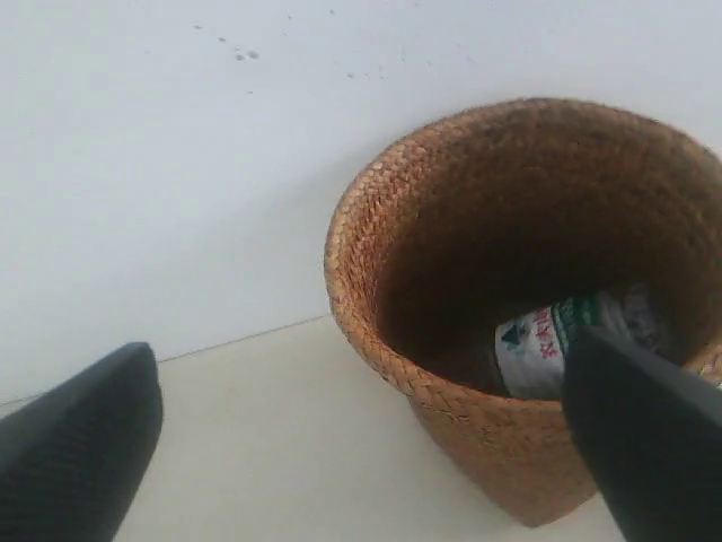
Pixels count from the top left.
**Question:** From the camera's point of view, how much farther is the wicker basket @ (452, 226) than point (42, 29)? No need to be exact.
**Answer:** 15 cm

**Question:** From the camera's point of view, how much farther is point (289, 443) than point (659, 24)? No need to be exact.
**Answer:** 11 cm

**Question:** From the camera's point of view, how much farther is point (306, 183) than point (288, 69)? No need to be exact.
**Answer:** 8 cm

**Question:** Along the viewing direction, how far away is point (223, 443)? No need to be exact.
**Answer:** 55 cm

